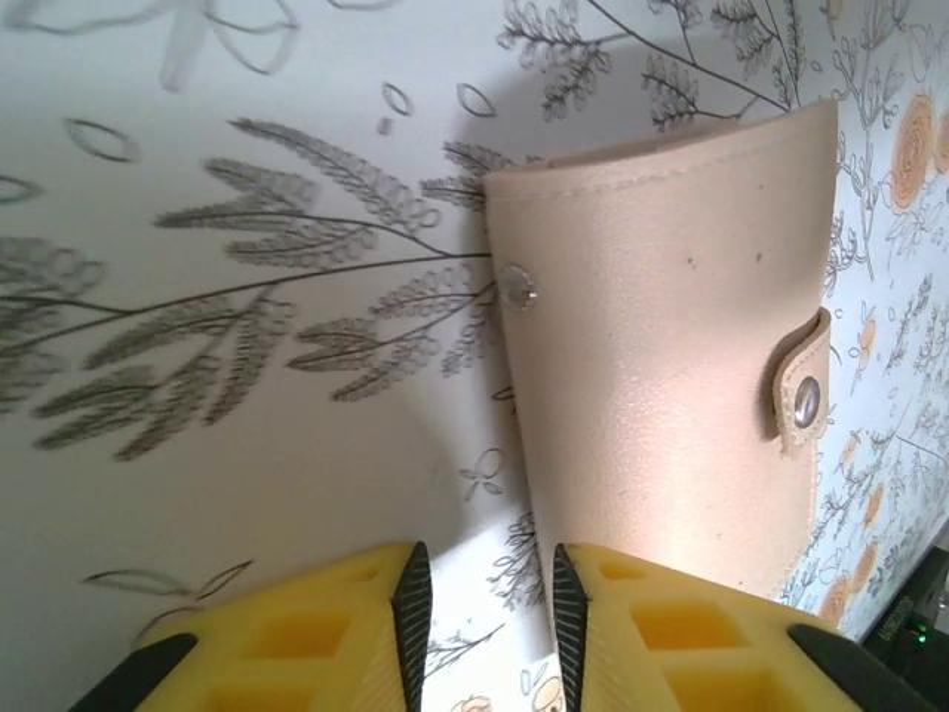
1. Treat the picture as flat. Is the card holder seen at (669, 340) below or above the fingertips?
above
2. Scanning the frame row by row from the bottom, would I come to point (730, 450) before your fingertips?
no
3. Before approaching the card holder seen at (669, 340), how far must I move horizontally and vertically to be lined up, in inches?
right by 1.0 / up by 1.5
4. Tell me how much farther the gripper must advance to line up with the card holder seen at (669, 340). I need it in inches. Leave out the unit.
0.3
